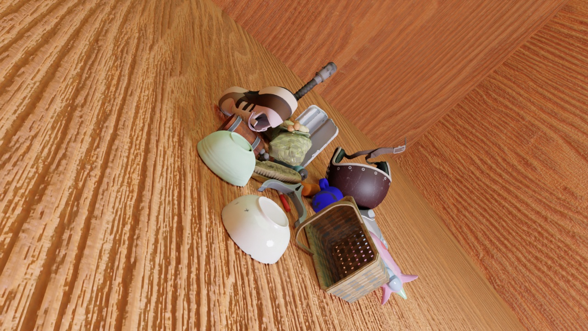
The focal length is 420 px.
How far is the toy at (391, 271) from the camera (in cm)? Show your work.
Edge pixels: (370, 231), (383, 304)
True span: about 20.2 cm
Apparent span = sqrt((383 - 370)^2 + (304 - 231)^2) = 74 px
Distance = focal length * true span / apparent span = 420 * 20.2 / 74 = 114.6 cm
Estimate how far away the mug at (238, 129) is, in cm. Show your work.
Edge pixels: (223, 122), (264, 149)
True span: about 13.1 cm
Apparent span = sqrt((264 - 223)^2 + (149 - 122)^2) = 49 px
Distance = focal length * true span / apparent span = 420 * 13.1 / 49 = 112.3 cm
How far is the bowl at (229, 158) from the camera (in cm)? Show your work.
Edge pixels: (198, 141), (247, 182)
True span: about 15.1 cm
Apparent span = sqrt((247 - 198)^2 + (182 - 141)^2) = 64 px
Distance = focal length * true span / apparent span = 420 * 15.1 / 64 = 99.1 cm
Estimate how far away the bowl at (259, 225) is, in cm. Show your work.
Edge pixels: (255, 195), (256, 260)
True span: about 13.2 cm
Apparent span = sqrt((256 - 255)^2 + (260 - 195)^2) = 65 px
Distance = focal length * true span / apparent span = 420 * 13.2 / 65 = 85.3 cm
